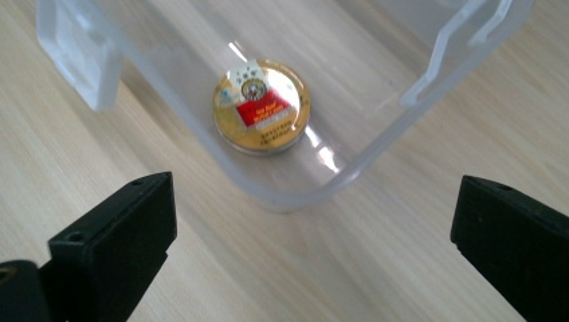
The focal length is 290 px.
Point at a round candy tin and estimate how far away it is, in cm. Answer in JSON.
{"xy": [262, 97], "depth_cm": 21.5}
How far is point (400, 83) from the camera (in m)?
0.24
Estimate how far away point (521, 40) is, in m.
0.27
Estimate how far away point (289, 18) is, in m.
0.26
